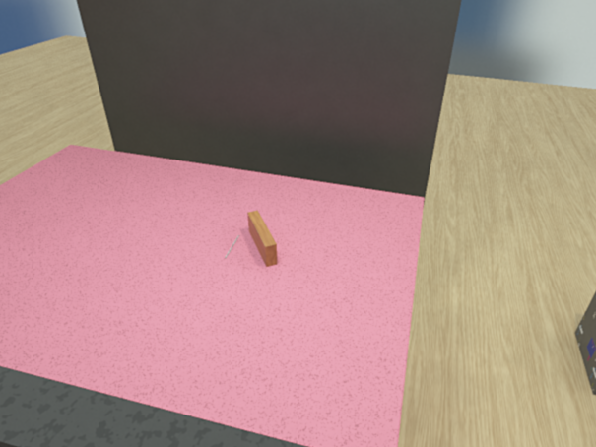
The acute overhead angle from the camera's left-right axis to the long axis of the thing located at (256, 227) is 69 deg.
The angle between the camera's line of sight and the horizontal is 35 deg.
